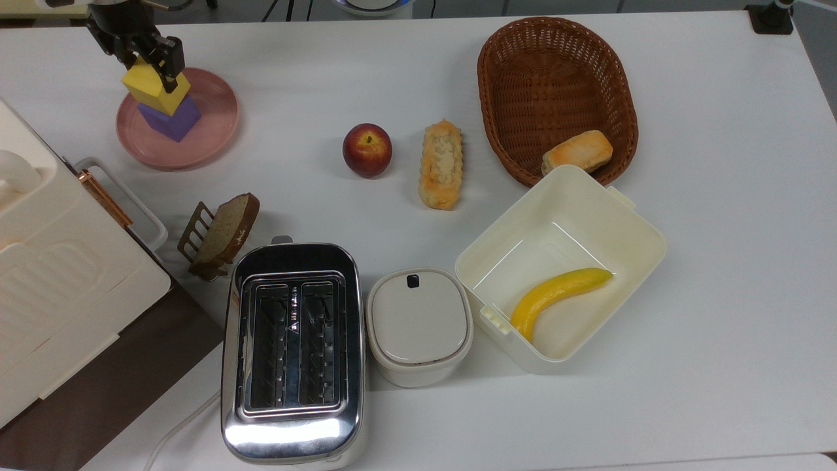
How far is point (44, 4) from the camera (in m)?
0.698
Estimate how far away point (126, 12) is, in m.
0.742
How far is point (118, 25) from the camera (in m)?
0.752
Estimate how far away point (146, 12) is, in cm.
76.6
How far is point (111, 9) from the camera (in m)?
0.732
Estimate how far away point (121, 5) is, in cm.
73.3
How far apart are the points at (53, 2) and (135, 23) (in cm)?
9.1
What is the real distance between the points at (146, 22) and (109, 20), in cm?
4.6
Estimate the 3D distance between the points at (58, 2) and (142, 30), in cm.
9.9
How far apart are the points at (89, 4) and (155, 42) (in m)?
0.088
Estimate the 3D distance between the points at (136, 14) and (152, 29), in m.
0.036
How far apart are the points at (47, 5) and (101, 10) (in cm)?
5.8
